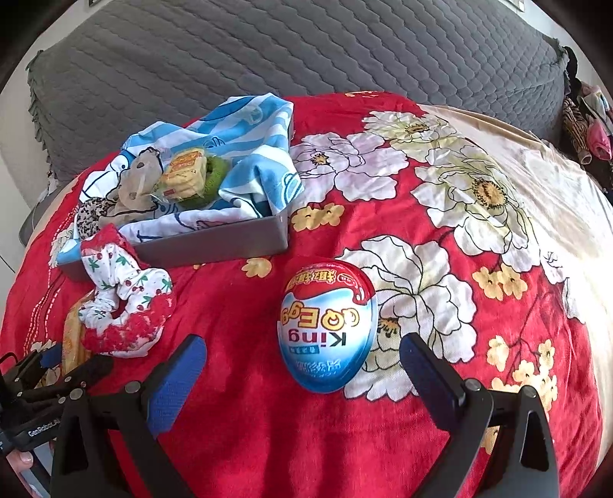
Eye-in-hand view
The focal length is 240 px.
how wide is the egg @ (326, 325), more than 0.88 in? yes
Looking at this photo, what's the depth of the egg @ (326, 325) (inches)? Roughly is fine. I'd estimate 4 in.
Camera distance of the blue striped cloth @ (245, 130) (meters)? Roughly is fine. Roughly 0.28 m.
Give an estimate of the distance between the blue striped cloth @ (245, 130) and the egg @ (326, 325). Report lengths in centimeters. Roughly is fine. roughly 29 cm
